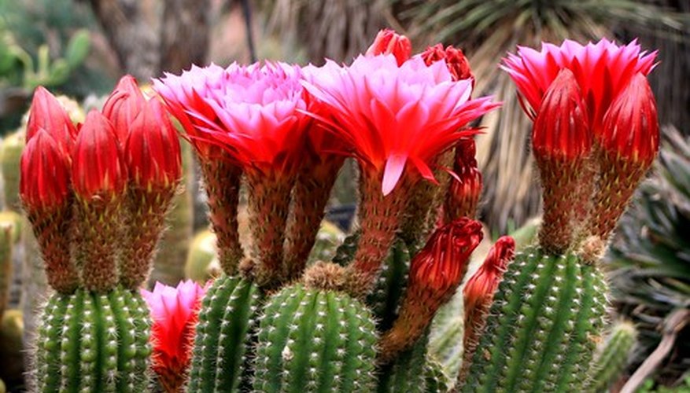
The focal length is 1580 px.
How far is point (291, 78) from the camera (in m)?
0.870
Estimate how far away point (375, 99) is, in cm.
80.5
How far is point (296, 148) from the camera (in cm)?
84.4
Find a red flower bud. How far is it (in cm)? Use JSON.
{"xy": [563, 161], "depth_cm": 86.2}
